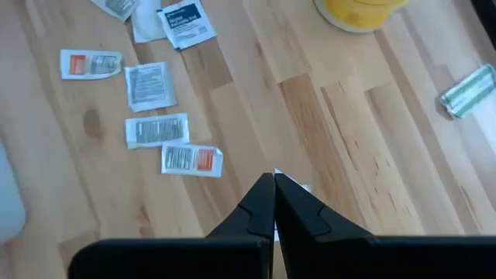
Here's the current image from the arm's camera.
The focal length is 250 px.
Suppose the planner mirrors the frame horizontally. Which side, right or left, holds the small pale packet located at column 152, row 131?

right

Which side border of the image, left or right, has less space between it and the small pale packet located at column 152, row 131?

left

